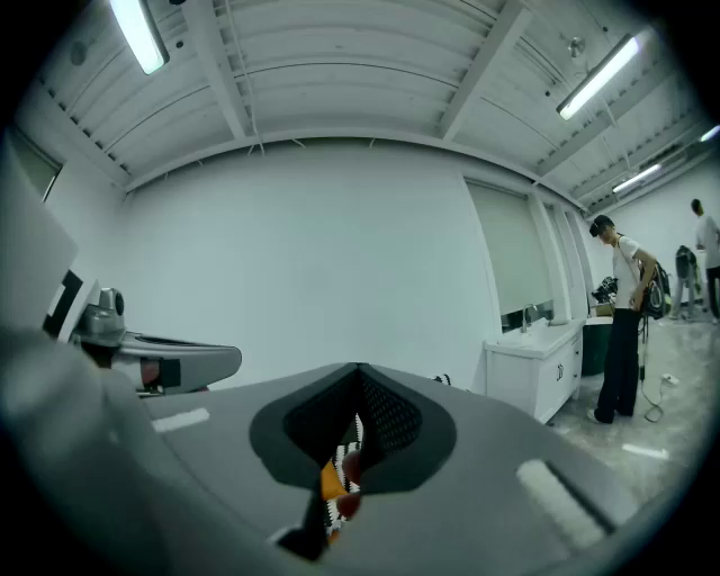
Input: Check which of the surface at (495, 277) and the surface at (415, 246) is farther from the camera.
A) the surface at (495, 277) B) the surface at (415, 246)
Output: A) the surface at (495, 277)
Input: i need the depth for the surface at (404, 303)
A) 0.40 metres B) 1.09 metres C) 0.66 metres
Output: B) 1.09 metres
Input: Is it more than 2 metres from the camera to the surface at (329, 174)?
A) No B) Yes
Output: A) No
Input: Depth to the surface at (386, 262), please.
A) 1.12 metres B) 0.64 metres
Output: A) 1.12 metres
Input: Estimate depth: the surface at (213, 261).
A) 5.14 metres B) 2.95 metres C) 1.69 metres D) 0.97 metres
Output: D) 0.97 metres
